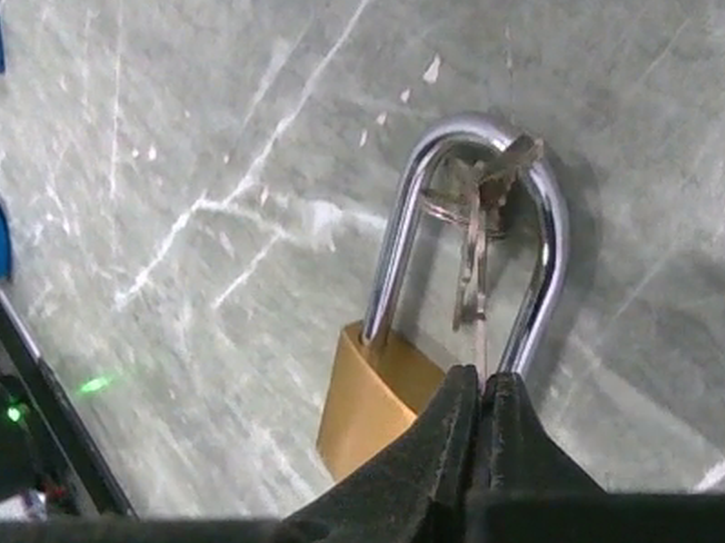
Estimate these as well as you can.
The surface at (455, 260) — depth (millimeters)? Around 180 mm
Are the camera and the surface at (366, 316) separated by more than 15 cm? Yes
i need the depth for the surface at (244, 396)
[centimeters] Around 28.7 cm
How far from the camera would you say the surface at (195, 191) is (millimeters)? Around 271 mm
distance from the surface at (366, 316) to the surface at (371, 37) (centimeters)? Around 6.7 cm
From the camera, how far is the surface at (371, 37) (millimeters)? Around 183 mm
